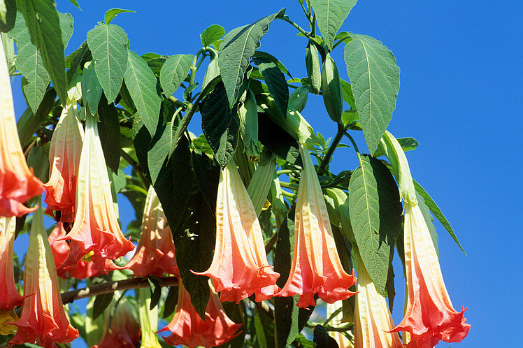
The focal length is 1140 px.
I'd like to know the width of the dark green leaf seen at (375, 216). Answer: 5.4 cm
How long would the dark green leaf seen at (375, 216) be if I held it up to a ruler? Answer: 14.9 cm
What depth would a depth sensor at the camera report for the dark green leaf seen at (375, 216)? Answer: 120.1 cm
